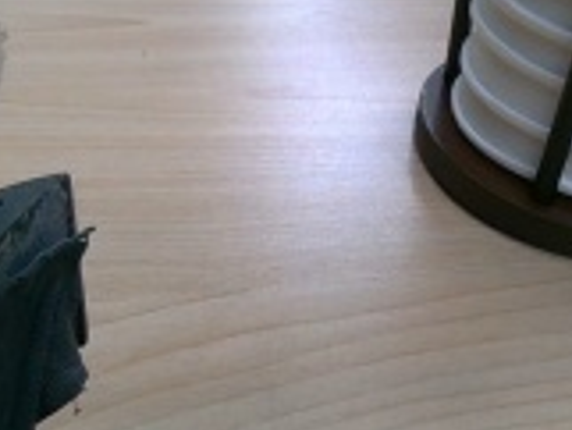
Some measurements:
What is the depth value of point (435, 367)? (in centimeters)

18.2

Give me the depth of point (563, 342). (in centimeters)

19.1

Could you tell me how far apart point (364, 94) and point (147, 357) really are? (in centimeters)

13.7

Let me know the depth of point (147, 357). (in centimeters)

17.9

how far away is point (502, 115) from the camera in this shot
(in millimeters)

214

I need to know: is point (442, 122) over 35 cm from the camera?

No

